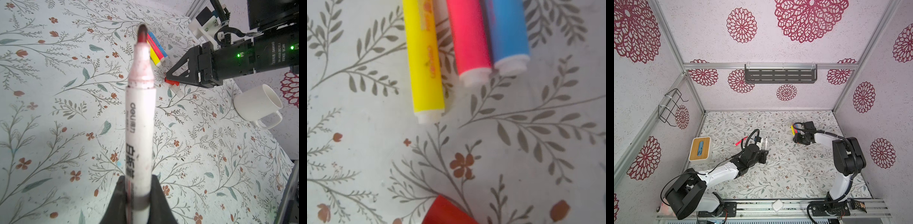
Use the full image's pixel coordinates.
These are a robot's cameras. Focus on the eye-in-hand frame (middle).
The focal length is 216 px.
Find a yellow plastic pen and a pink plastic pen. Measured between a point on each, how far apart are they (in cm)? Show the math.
Yellow plastic pen: at (425, 32), depth ≈ 10.1 cm
Pink plastic pen: at (463, 6), depth ≈ 9.4 cm
Difference in the image plane ≈ 1.9 cm
Depth difference = 10.1 - 9.4 = 0.7 cm
Total distance = sqrt(difference in the image plane^2 + depth difference^2) = sqrt(1.9^2 + 0.7^2) = 2.0 cm
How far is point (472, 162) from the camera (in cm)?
10.9
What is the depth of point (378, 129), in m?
0.12
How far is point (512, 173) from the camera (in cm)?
10.3
